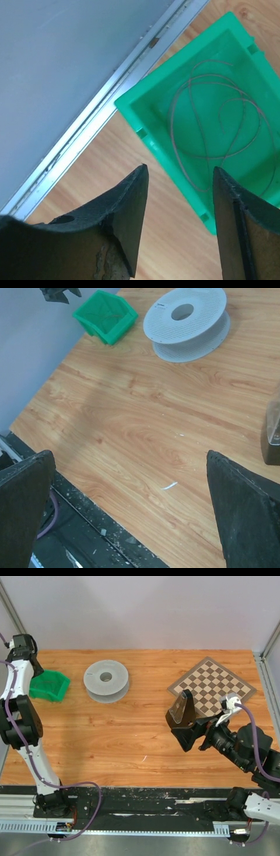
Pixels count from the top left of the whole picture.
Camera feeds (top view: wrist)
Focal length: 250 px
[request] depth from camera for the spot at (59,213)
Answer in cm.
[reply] 32.1 centimetres
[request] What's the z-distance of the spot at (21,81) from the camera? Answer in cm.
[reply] 19.8 centimetres
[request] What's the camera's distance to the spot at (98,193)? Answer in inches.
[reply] 12.2 inches
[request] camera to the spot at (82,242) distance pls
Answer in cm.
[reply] 5.5 centimetres
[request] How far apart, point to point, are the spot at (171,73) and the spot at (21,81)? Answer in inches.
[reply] 4.4 inches
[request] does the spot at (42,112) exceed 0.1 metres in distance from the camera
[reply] yep
